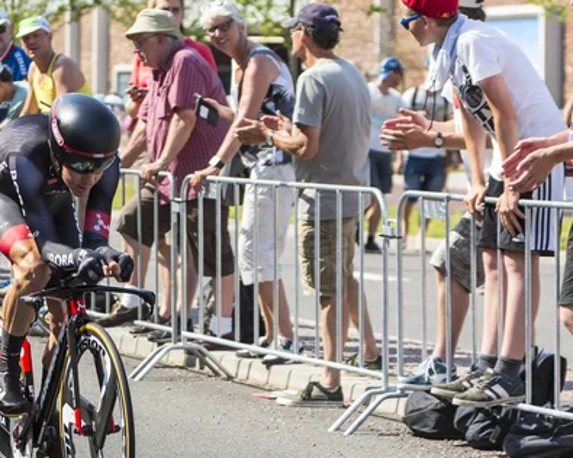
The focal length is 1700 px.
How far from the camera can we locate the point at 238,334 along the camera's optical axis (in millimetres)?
9778

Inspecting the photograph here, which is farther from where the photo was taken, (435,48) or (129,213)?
(129,213)

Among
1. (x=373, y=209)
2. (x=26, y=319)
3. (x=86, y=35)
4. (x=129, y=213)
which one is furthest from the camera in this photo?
(x=86, y=35)

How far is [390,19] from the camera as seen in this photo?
131ft

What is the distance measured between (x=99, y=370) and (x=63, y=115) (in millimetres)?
938

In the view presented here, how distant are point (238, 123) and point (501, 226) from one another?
2.41 m

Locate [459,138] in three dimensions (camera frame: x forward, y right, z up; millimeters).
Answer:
(8394, 852, 447)

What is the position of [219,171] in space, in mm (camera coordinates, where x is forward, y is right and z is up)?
(10128, -398, 342)

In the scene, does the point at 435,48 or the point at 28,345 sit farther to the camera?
the point at 435,48

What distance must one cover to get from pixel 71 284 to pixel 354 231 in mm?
3488

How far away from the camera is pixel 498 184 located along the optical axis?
7.90 m

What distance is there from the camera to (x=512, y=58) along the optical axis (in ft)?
25.6

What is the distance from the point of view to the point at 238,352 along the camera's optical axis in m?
10.1

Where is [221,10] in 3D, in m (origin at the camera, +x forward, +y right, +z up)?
(9.96, -0.38, 1.28)

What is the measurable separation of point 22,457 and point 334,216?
315 cm

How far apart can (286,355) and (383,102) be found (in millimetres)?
9920

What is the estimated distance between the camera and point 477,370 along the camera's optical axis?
7.89 meters

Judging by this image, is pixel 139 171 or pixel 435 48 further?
pixel 139 171

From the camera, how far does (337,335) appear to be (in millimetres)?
9051

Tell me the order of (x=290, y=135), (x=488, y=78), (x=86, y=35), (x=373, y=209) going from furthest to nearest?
1. (x=86, y=35)
2. (x=373, y=209)
3. (x=290, y=135)
4. (x=488, y=78)

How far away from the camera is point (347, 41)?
135 ft

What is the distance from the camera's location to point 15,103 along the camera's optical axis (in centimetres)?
1232

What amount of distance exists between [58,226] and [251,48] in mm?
3700
